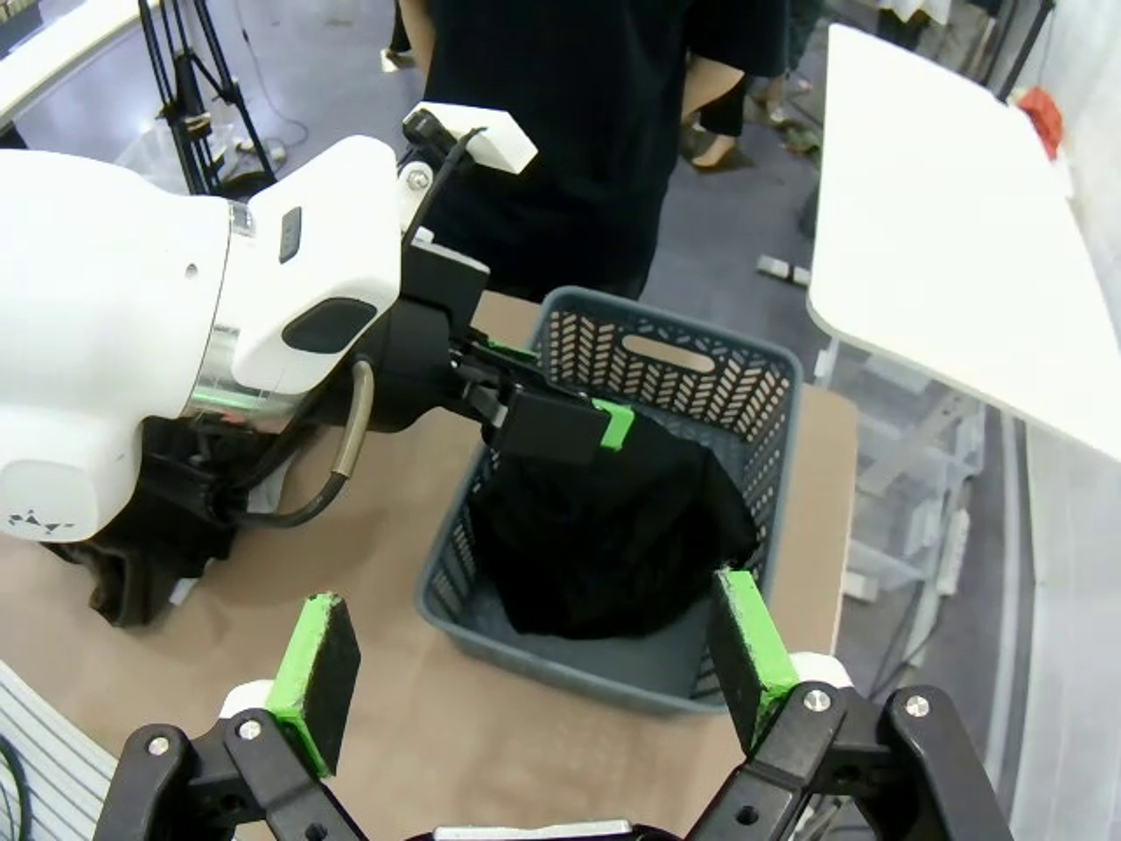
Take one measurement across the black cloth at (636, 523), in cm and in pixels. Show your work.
Physical span ~ 20.8 cm
Edge pixels: (487, 575), (739, 489)
Span in pixels = sqrt((739 - 487)**2 + (575 - 489)**2) = 266 px
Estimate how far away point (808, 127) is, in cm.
251.7
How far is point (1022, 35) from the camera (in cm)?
160.9
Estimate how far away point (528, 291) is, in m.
0.886
